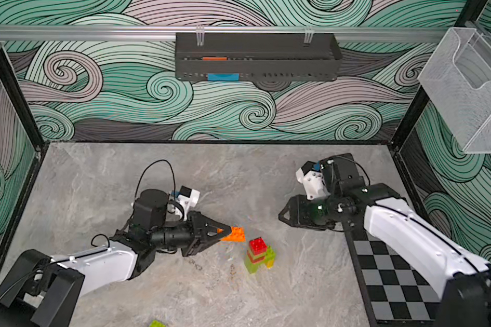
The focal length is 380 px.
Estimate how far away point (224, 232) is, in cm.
82.3
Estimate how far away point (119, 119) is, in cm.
123.5
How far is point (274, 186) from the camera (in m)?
1.121
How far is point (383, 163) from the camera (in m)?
1.190
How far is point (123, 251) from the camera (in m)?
0.643
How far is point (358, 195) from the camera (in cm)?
63.6
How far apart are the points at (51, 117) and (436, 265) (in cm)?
110.6
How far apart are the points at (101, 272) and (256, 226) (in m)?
0.560
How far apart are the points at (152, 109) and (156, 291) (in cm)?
55.5
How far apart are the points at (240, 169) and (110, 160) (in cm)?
41.0
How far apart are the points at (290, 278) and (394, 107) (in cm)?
64.6
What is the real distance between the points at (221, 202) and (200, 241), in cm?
31.8
